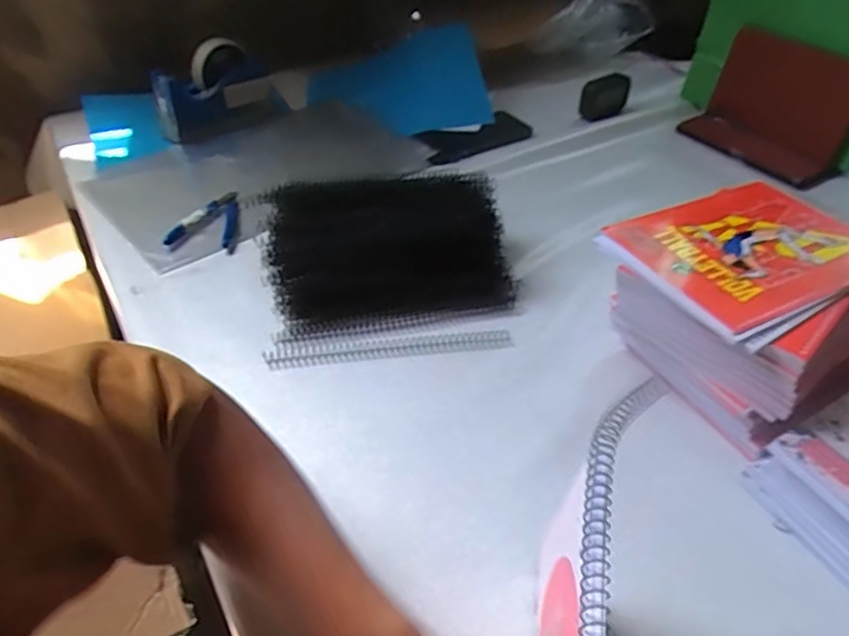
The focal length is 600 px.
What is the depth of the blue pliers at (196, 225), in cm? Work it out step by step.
Edge pixels: (163, 237), (236, 237)
Real span parallel to the image plane ≈ 8.3 cm
Span in the image = 236 − 163 = 73 px
Depth = focal length × real span / span in the image = 600 × 8.3 / 73 = 68.2 cm
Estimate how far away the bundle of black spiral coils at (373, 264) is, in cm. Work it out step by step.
Edge pixels: (262, 263), (501, 240)
Real span parallel to the image plane ≈ 24.0 cm
Span in the image = √((501 − 262)² + (263 − 240)²) = 240 px
Depth = focal length × real span / span in the image = 600 × 24.0 / 240 = 60.0 cm
